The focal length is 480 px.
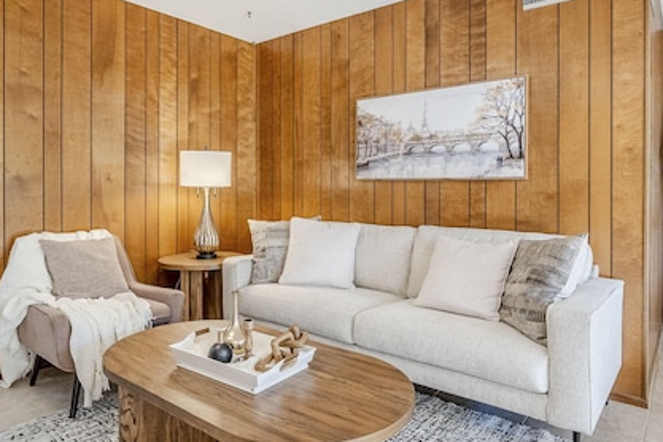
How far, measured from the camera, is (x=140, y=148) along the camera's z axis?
3.50 m

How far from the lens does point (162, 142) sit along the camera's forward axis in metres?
3.64

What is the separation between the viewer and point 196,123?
3.86m

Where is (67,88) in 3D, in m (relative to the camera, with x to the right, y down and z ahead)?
(-1.71, -0.87, 3.08)

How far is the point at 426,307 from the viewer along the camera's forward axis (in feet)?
8.47

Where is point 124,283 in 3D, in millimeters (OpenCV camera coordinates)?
(-1246, 372, 2936)

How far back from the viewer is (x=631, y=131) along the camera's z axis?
97.5 inches

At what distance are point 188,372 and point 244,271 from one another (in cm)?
154

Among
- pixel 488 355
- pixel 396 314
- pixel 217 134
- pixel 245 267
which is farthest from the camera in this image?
pixel 217 134

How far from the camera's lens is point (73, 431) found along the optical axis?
224 cm

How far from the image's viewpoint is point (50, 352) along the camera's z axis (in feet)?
7.92

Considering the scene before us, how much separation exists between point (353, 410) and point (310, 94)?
2.89m

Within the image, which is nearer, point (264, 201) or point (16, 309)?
point (16, 309)

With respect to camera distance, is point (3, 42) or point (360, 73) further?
point (360, 73)

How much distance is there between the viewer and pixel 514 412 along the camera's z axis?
223 cm

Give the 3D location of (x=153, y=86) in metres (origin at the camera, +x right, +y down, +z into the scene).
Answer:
(-1.33, -1.01, 3.55)

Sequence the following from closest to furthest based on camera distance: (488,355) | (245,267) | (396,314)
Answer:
(488,355)
(396,314)
(245,267)

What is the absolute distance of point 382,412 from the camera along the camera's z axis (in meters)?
1.47

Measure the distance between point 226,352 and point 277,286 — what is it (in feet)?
4.56

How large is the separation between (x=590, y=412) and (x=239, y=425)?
140 centimetres

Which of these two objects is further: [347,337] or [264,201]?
[264,201]

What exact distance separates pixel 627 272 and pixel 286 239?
6.68 feet

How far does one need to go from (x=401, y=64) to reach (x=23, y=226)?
8.68ft
